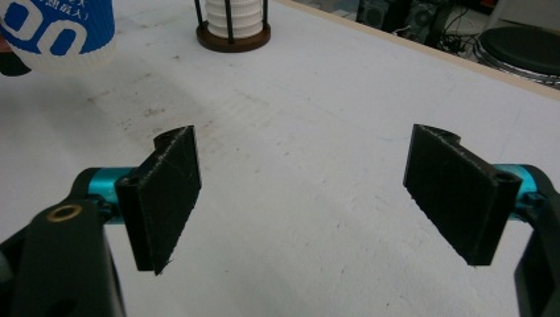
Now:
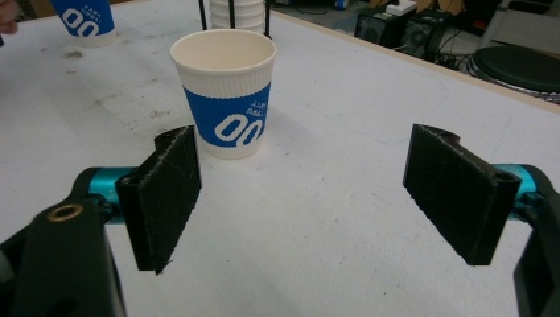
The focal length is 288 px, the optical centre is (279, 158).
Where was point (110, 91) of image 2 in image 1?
[102, 88]
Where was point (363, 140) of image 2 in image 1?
[366, 137]
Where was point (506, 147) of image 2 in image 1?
[515, 142]
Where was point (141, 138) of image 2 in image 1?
[136, 138]
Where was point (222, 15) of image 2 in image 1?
[217, 3]
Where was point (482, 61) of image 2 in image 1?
[490, 43]
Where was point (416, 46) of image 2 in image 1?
[421, 27]
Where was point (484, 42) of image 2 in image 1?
[491, 22]
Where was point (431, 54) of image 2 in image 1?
[436, 35]
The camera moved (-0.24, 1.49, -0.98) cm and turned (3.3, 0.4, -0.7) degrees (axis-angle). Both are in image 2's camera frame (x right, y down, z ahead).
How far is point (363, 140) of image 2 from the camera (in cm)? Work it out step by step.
Match in image 1: (366, 137)
Lens distortion: small
Without the rotation = (366, 137) rotated by (-3.3, -0.4, 0.7) degrees = (364, 155)
Disparity in y = 155 − 140 = 15 px
Pixels from centre = 155 − 158 = -3 px
Depth = (focal length × move down − pixels from centre × move ahead) / disparity = (288 × 1.49 − (-3) × (-0.98)) / 15 = (429.12 − 2.94) / 15 = 426.18 / 15 = 28.4 cm
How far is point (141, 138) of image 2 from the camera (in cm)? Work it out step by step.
Match in image 1: (136, 138)
Lens distortion: small
Without the rotation = (136, 138) rotated by (-3.3, -0.4, 0.7) degrees = (134, 153)
Disparity in y = 153 − 138 = 15 px
Pixels from centre = 153 − 158 = -5 px
Depth = (focal length × move down − pixels from centre × move ahead) / disparity = (288 × 1.49 − (-5) × (-0.98)) / 15 = (429.12 − 4.9) / 15 = 424.22 / 15 = 28.3 cm
